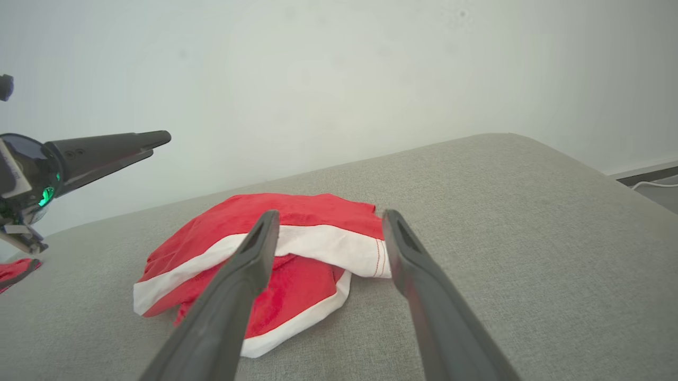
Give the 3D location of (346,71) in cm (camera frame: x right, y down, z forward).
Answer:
(1.9, -24.4, 52.7)

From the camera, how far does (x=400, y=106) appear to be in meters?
0.569

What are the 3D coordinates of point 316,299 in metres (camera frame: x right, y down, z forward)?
(-0.016, 0.087, 0.205)

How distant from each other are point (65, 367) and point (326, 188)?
1.112 feet

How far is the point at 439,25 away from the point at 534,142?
28.2 centimetres

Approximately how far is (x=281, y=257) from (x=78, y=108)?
635mm

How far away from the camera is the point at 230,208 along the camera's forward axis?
285mm

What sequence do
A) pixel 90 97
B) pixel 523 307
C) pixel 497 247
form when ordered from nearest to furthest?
pixel 523 307
pixel 497 247
pixel 90 97

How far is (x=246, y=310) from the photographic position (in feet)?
0.240

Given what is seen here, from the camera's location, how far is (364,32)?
494mm

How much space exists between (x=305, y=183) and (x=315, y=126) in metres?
0.203

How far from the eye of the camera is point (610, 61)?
0.538 meters

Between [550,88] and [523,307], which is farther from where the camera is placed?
[550,88]

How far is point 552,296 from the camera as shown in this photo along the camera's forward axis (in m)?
0.203

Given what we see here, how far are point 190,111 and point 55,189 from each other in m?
0.457

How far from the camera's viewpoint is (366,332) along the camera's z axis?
0.684 ft

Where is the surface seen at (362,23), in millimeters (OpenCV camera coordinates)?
(49, -319, 487)

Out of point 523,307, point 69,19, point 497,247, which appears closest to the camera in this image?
point 523,307

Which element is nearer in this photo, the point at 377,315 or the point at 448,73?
the point at 377,315

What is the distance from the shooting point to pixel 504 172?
0.354 meters

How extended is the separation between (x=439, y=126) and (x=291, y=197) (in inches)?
17.69

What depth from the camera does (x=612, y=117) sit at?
1.991 ft
